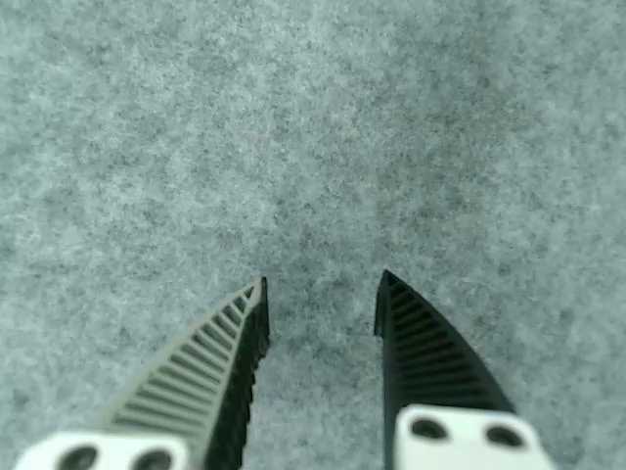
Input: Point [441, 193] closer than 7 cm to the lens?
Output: no
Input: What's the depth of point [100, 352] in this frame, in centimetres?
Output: 13 cm
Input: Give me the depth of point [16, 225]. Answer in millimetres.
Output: 122 mm
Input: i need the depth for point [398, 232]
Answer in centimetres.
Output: 14 cm
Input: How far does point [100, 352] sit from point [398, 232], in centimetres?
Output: 10 cm
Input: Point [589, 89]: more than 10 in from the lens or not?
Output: no
